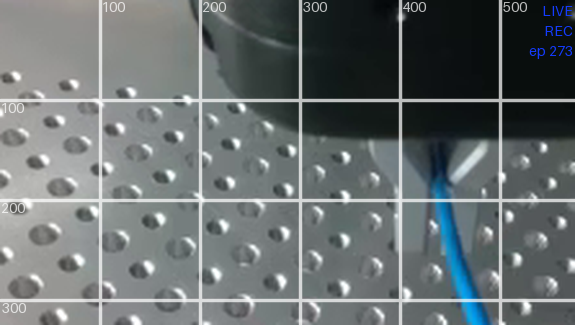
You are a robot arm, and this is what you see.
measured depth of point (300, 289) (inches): 9.5
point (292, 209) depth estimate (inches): 10.4
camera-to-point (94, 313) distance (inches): 9.0
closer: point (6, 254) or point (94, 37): point (6, 254)
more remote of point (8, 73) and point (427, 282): point (8, 73)
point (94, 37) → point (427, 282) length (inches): 6.5
